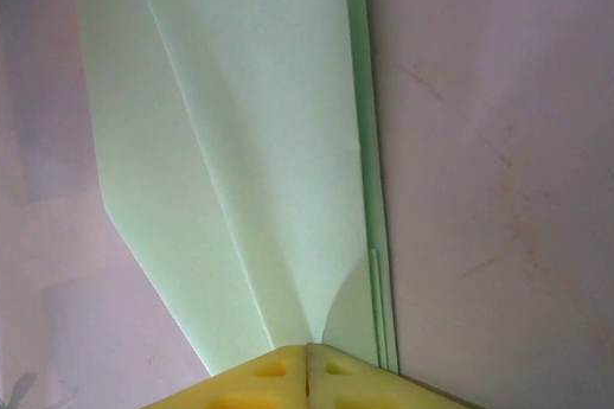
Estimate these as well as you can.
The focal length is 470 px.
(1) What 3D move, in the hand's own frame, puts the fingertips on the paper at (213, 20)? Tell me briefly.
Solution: Move 0.019 metres left, 0.063 metres up and 0.028 metres forward.
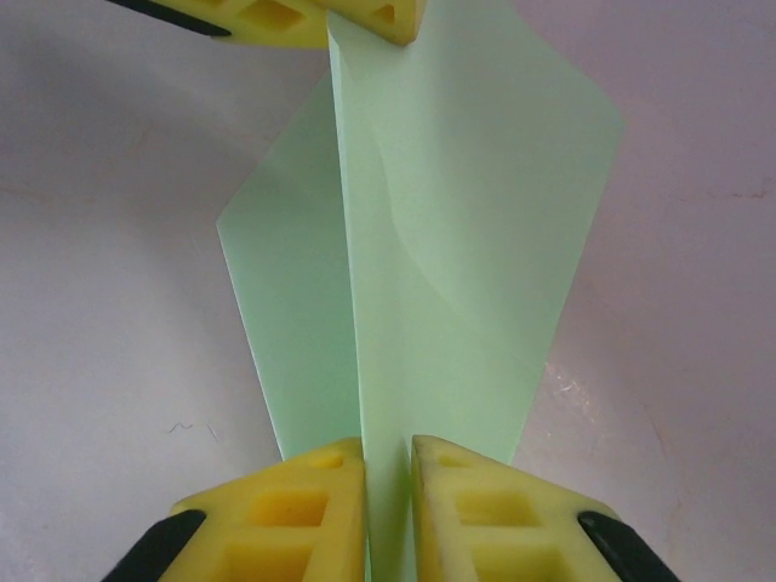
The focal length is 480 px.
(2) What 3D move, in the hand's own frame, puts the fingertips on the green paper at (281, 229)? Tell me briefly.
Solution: Move 0.031 metres left, 0.027 metres up and 0.059 metres forward.
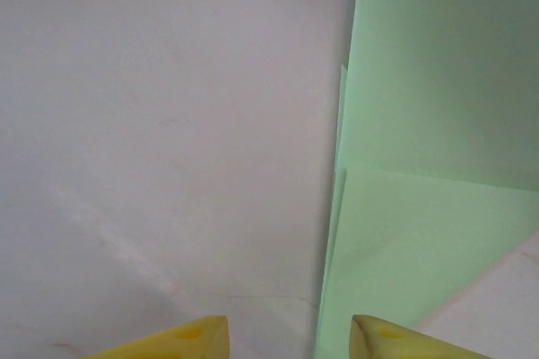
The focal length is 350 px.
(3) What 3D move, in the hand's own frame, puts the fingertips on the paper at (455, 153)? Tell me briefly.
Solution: Move 0.064 metres right, 0.030 metres up and 0.063 metres forward.
